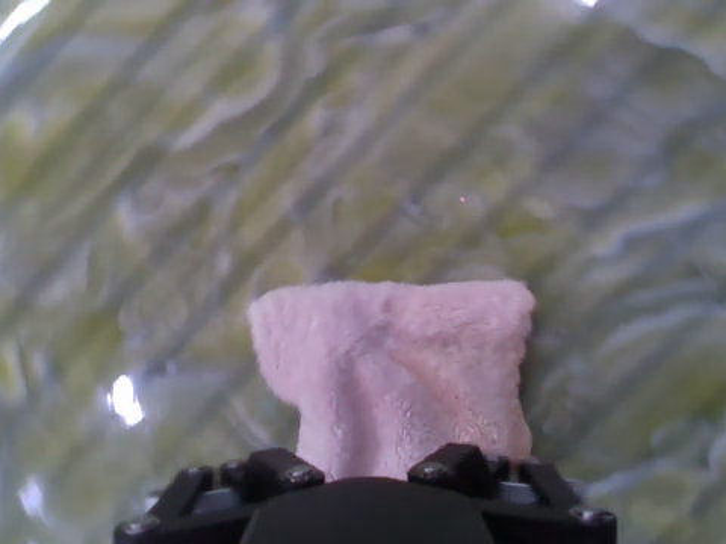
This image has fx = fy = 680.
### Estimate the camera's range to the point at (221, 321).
41.2 cm

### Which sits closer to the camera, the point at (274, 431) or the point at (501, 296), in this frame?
the point at (501, 296)

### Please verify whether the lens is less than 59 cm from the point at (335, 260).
yes

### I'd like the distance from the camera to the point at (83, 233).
41.1 cm

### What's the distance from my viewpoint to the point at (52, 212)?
41.1 cm

